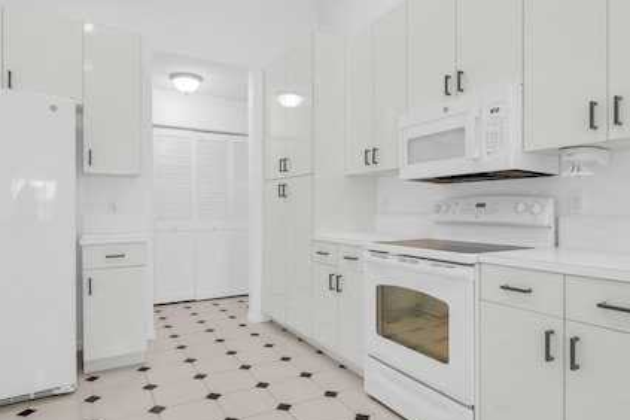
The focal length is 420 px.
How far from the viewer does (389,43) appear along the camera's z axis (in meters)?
2.83

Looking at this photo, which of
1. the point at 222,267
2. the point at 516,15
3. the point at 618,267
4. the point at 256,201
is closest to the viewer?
the point at 618,267

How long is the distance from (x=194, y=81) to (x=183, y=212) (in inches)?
62.1

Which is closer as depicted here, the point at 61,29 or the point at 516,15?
the point at 516,15

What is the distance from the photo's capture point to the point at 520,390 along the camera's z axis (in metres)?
1.72

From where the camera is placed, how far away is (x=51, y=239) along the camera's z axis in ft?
8.08

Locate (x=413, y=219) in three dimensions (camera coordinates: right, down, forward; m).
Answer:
(0.72, 0.07, 3.09)

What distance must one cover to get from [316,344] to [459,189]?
1.61 meters

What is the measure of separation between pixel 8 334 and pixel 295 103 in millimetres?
2555

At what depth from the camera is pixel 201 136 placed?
5101 millimetres

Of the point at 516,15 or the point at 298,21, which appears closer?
the point at 516,15

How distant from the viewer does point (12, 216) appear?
2.36 m

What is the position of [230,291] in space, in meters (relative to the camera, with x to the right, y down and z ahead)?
(-1.08, 1.03, 5.31)

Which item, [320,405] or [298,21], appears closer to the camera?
[320,405]

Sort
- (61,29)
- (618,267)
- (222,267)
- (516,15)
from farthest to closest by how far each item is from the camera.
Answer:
(222,267), (61,29), (516,15), (618,267)

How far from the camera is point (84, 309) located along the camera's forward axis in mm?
2928

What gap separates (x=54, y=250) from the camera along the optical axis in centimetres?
247

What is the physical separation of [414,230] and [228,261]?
9.55 ft

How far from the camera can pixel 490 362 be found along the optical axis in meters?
1.84

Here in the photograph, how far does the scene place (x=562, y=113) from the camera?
6.05ft

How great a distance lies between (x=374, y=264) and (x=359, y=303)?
0.38 meters

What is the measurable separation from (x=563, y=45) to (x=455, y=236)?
1275mm

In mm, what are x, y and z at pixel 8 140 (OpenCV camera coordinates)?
(-1740, -392, 2354)
